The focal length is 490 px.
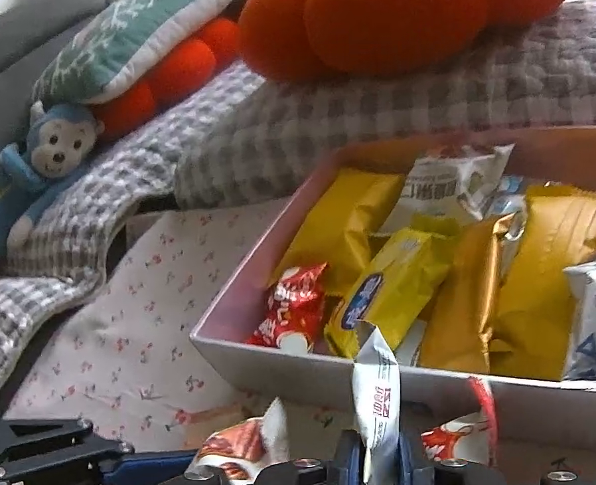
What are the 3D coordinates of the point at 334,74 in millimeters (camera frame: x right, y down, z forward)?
(29, -154, 436)

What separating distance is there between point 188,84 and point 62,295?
1.347 feet

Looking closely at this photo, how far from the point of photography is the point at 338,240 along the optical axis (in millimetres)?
297

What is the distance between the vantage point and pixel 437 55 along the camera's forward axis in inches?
13.57

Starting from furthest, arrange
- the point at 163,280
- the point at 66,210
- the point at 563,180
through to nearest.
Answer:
the point at 66,210, the point at 163,280, the point at 563,180

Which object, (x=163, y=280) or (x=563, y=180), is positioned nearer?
(x=563, y=180)

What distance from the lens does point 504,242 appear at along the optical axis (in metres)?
0.223

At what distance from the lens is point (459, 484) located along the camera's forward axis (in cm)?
8.2

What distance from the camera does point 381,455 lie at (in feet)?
0.357

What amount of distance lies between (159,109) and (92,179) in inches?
8.19

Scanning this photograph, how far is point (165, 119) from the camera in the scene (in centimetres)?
67.9

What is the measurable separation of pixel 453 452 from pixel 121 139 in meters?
0.696

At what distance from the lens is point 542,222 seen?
218mm

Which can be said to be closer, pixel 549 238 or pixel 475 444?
pixel 475 444

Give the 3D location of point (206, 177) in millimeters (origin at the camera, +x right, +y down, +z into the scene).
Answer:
(-93, -67, 495)

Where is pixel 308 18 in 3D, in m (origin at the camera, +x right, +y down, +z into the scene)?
(0.002, -0.179, 0.368)

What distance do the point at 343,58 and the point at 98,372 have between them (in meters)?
0.322

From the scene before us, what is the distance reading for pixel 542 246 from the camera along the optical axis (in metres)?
0.206

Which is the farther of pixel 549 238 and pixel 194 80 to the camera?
pixel 194 80

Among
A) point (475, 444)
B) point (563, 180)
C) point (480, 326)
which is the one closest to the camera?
point (475, 444)

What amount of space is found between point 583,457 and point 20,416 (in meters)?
0.451

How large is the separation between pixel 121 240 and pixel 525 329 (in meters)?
0.449

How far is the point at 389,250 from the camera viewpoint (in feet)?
0.841
